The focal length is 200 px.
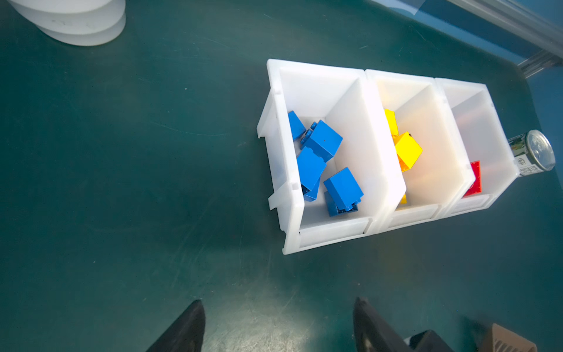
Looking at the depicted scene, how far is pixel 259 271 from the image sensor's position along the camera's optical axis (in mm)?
222

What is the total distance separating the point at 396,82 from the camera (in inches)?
10.16

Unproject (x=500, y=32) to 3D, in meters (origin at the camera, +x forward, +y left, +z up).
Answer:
(0.462, -0.517, 0.342)

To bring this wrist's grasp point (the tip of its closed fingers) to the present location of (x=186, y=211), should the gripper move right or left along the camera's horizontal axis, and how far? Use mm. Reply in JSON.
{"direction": "left", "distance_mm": 98}

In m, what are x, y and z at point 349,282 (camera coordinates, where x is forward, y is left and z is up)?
(0.251, -0.090, -0.112)

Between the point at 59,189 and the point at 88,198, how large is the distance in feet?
0.080

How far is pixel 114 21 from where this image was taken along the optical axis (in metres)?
0.210

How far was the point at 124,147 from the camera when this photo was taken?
0.209 meters

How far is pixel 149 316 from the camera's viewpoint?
0.184m

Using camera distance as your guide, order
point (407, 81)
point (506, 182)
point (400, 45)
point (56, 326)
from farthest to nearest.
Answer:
point (400, 45) → point (506, 182) → point (407, 81) → point (56, 326)

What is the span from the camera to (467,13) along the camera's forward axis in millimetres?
423

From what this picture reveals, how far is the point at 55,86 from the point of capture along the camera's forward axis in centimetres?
20.3

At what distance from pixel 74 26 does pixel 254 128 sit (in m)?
0.191

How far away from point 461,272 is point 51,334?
1.648ft

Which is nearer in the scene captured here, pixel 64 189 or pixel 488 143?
pixel 64 189

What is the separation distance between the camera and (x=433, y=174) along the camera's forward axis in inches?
10.64

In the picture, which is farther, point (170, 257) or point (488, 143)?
point (488, 143)

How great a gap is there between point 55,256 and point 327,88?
1.037ft

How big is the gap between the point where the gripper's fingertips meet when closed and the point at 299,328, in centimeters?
16.1

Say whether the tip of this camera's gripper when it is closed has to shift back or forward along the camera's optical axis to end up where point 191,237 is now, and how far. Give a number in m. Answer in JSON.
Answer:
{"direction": "forward", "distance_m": 0.115}

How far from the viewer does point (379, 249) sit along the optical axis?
276mm

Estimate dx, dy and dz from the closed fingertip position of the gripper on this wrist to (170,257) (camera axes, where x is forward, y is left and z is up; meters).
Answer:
(0.105, 0.108, -0.014)

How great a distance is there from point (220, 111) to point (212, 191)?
98mm

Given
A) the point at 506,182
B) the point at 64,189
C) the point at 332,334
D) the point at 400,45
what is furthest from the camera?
the point at 400,45

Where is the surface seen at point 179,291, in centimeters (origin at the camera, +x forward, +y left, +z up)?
(19.5, 9.8, -9.5)

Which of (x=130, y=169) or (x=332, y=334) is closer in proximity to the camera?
(x=130, y=169)

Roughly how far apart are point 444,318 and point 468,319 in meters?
0.050
